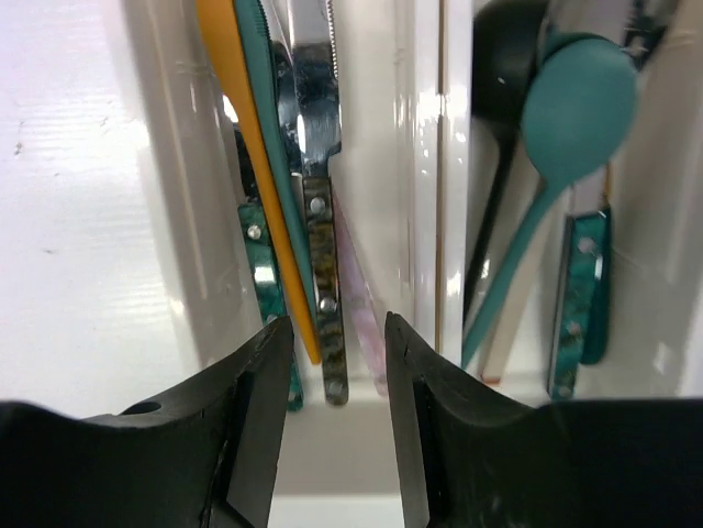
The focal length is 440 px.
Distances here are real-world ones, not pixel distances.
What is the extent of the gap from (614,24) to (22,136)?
0.246 m

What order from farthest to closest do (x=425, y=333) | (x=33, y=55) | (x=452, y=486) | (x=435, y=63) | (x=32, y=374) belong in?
(x=32, y=374) > (x=33, y=55) > (x=425, y=333) > (x=435, y=63) > (x=452, y=486)

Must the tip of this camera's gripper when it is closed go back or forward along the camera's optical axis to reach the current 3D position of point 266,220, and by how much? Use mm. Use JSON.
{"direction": "forward", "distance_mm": 48}

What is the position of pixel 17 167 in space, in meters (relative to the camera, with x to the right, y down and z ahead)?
(-0.160, -0.047, 0.204)

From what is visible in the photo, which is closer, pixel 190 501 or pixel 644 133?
pixel 190 501

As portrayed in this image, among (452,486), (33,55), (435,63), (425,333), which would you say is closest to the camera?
(452,486)

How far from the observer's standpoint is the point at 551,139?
14.6 centimetres

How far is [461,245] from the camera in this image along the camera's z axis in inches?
5.81

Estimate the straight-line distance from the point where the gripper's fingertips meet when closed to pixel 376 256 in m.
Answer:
0.067

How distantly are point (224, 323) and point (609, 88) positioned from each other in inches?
6.67

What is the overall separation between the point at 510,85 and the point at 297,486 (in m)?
0.188

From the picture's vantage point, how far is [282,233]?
0.197m

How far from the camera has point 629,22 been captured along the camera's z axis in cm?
14.0

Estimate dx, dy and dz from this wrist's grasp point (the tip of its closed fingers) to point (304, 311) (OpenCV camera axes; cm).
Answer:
(-1.8, 0.2, 6.0)

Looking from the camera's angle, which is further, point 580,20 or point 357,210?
point 357,210

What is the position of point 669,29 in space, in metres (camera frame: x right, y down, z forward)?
(0.110, -0.083, 0.150)

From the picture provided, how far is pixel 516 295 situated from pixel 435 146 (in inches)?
3.72

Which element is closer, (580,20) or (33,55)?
(580,20)

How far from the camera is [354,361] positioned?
0.767 feet

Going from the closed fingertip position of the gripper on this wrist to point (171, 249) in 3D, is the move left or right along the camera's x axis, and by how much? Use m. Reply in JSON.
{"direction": "left", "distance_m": 0.058}

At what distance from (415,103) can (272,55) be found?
7.4 centimetres

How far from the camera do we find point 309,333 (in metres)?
0.214

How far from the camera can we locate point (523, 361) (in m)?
0.228

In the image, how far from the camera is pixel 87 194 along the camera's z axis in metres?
0.208

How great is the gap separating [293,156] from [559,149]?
0.103 metres

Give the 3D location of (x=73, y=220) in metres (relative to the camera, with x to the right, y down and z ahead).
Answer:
(-0.139, -0.023, 0.213)

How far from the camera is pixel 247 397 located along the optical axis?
8.4cm
